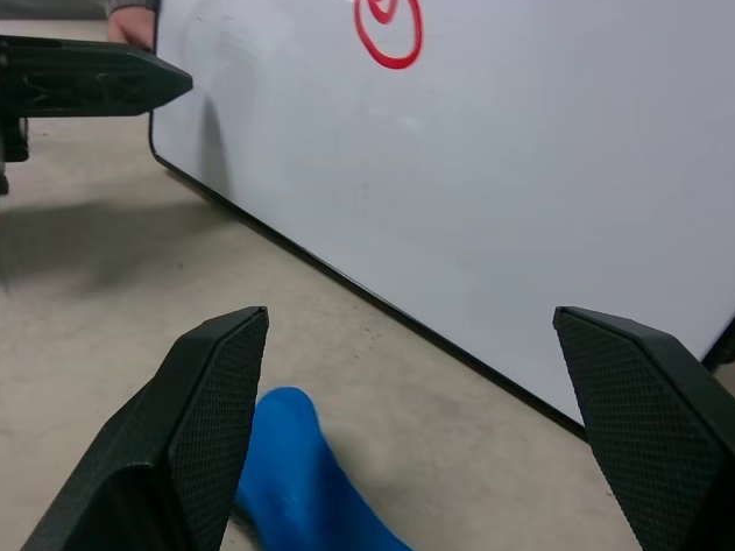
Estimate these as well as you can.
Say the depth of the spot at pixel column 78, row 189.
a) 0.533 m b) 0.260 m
b

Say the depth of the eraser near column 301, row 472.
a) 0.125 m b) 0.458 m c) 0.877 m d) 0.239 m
a

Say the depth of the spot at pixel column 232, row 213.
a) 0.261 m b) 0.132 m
a

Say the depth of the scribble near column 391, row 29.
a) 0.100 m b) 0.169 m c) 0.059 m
b

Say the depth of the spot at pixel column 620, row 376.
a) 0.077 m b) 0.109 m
a

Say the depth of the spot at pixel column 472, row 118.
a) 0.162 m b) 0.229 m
a

